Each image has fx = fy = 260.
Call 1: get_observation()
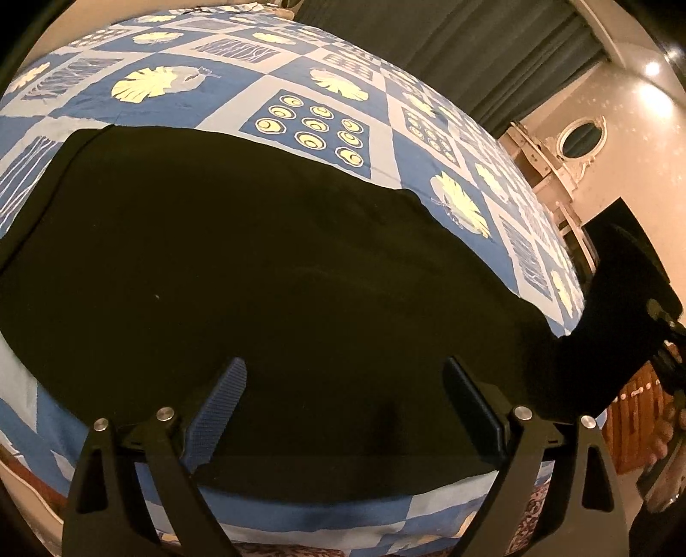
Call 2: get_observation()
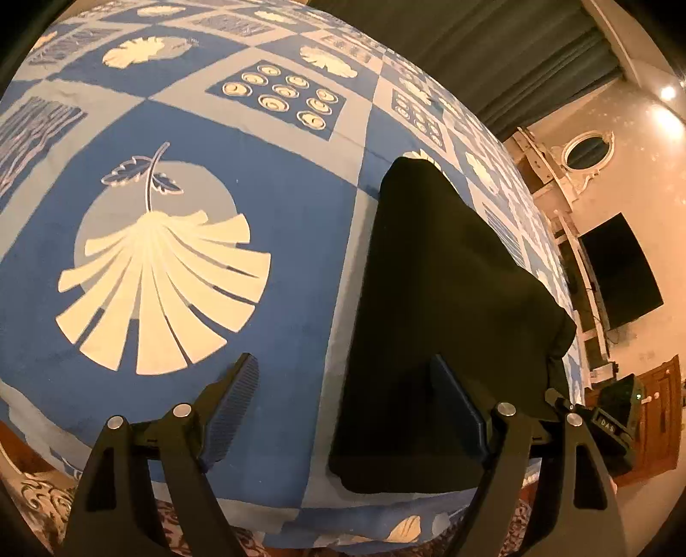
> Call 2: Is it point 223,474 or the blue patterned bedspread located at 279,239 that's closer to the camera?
point 223,474
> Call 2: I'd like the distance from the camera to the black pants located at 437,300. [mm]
146 mm
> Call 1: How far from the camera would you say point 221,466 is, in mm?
89 mm
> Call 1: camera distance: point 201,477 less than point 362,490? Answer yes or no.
yes
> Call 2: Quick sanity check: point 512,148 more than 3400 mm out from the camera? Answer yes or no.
no
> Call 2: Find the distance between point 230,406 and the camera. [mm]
80 mm
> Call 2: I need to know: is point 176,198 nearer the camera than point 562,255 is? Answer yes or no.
yes
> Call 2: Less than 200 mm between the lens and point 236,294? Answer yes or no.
yes
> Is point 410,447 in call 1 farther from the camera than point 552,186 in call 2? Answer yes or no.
no
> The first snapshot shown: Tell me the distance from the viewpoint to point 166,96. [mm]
185 mm
